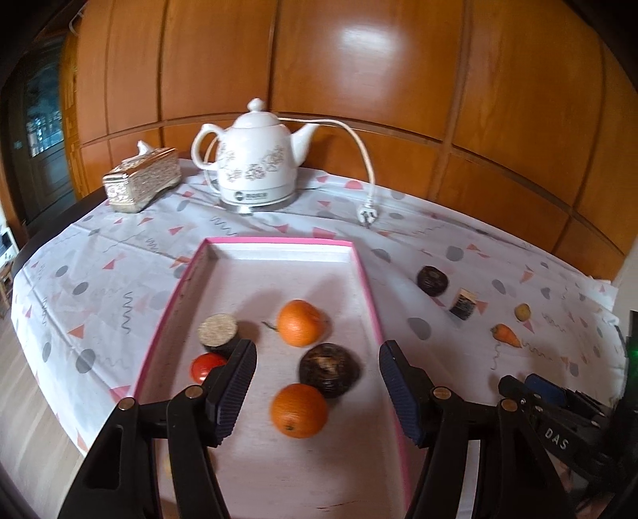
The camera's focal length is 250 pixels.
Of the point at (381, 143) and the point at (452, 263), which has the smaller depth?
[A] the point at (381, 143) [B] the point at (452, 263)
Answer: [B]
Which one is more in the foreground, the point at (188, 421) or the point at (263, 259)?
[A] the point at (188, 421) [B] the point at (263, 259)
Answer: [A]
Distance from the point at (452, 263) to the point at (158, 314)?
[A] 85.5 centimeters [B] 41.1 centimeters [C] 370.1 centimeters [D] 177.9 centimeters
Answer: [B]
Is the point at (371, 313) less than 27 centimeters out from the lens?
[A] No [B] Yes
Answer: [B]
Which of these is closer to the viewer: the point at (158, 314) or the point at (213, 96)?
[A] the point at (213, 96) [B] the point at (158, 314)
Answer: [B]
